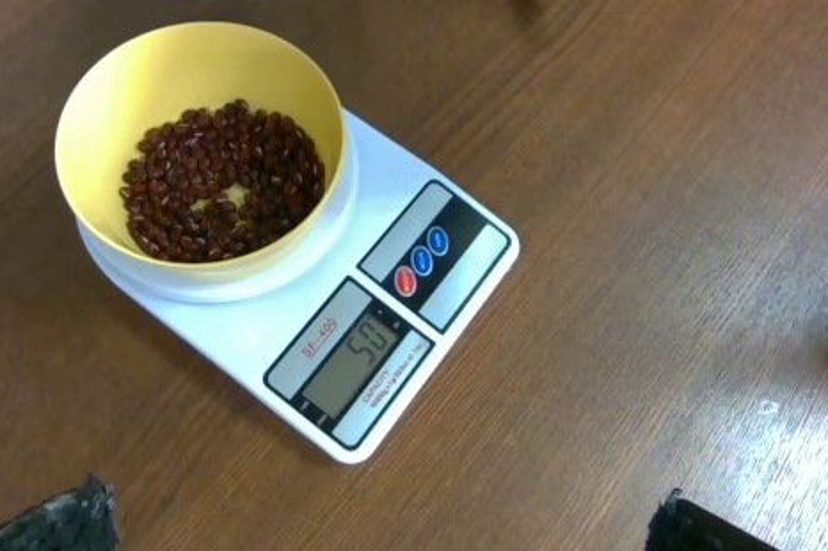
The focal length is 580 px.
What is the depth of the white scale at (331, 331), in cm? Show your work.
Real size ≈ 15.2 cm
Edges: (211, 360), (387, 138)
Size in pixels = √((387 - 211)² + (360 - 138)²) = 283 px
Depth = focal length · real size / size in pixels = 580 · 15.2 / 283 = 31.2 cm
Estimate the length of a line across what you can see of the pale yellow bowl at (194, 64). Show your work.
Real size ≈ 11.9 cm
Edges: (61, 120), (335, 178)
Size in pixels = √((335 - 61)² + (178 - 120)²) = 280 px
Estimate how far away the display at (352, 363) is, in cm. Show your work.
Real size ≈ 5.1 cm
Edges: (318, 407), (383, 325)
Size in pixels = √((383 - 318)² + (407 - 325)²) = 105 px
Depth = focal length · real size / size in pixels = 580 · 5.1 / 105 = 28.2 cm
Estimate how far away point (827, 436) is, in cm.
30.5
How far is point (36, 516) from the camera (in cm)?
8.0
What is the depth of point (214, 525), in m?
0.271
